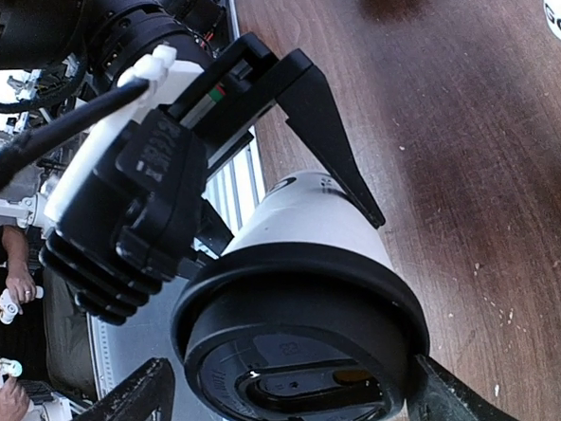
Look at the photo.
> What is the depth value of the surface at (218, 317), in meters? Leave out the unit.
0.082
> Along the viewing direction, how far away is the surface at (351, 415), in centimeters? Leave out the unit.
9.2
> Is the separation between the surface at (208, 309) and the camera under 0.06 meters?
No
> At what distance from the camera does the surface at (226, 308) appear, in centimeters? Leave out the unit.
8.2
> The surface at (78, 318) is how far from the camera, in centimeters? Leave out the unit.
71.7
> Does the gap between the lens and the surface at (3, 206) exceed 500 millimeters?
Yes
